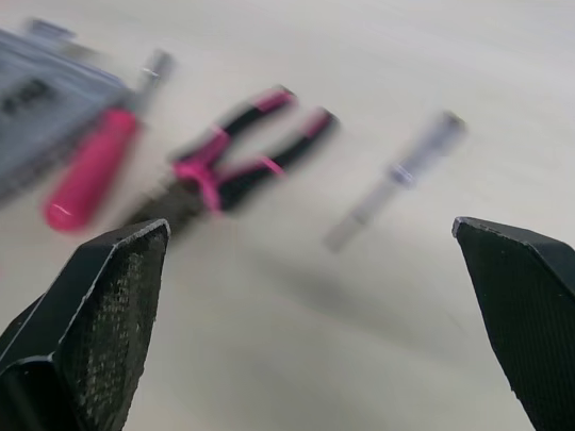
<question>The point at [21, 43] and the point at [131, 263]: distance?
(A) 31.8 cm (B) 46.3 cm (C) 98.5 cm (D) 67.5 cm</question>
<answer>(A) 31.8 cm</answer>
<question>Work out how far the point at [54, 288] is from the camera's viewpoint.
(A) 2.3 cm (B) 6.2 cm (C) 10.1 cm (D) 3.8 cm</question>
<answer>(B) 6.2 cm</answer>
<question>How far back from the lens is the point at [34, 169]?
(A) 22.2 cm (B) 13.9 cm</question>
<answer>(A) 22.2 cm</answer>
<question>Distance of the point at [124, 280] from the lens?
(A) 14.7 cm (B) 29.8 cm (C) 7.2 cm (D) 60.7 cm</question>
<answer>(C) 7.2 cm</answer>
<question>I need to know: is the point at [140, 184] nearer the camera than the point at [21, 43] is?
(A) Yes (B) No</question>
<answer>(A) Yes</answer>
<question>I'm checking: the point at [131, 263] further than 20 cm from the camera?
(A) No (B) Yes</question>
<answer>(A) No</answer>
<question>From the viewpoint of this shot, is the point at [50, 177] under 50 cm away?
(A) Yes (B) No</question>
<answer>(A) Yes</answer>
